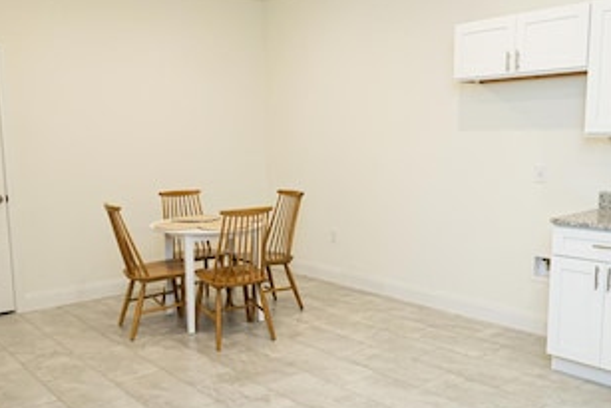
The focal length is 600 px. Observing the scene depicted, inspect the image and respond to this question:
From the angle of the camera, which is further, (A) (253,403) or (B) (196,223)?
(B) (196,223)

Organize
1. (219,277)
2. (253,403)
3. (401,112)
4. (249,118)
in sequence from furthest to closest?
(249,118)
(401,112)
(219,277)
(253,403)

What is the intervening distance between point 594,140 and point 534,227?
2.33 feet

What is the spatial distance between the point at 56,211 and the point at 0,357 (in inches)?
58.6

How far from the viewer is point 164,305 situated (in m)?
4.74

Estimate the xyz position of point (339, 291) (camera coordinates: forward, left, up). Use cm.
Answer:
(543, -31, -80)

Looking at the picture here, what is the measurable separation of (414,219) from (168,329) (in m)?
2.15

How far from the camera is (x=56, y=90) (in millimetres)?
4960

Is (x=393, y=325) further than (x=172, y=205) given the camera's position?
No

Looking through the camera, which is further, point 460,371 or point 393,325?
point 393,325

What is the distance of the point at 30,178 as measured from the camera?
4868mm

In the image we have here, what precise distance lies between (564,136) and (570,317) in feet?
4.04

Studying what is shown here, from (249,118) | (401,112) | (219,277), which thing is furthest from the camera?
(249,118)

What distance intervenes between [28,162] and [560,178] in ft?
13.2

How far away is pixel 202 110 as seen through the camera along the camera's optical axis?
5.88 meters

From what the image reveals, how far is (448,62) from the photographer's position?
15.0 feet

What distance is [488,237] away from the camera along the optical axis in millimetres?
4413

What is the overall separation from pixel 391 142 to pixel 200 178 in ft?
6.43

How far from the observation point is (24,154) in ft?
15.8

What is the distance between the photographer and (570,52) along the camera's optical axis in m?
3.58

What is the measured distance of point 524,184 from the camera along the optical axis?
4.17 metres

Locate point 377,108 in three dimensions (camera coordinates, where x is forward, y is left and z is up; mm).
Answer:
(5205, -621, 821)

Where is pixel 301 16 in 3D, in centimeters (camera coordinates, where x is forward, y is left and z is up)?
(584, 4, 180)
